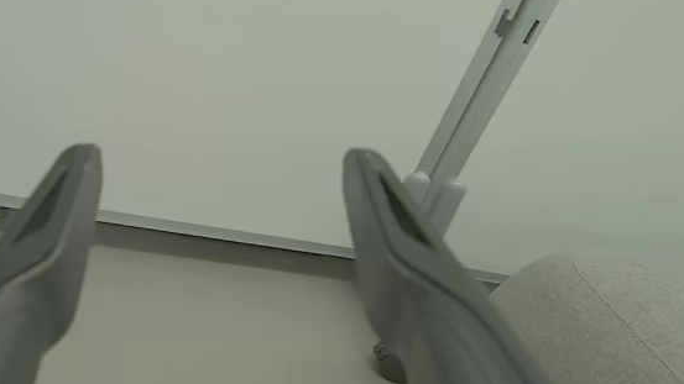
Q1. Judging from the image, how far is pixel (611, 282) from pixel (238, 190)? (in m)
A1. about 0.478 metres

Q2. Give the depth of pixel (645, 142) relative to the camera. (in m)
A2. about 1.067 metres

Q3. What is the distance between the camera and pixel (652, 288)? (in m)
A3. about 0.650 metres

Q4. Which of the two, pixel (317, 126) or pixel (611, 282), is further from the camera?
A4. pixel (317, 126)

Q5. I'd like the distance from the camera to pixel (534, 142). (in m)
A5. about 1.004 metres

Q6. Tell me the distance between the camera and pixel (163, 273). (in m)
A6. about 0.911 metres

Q7. Range to pixel (238, 190)? (in m)
A7. about 0.888 metres

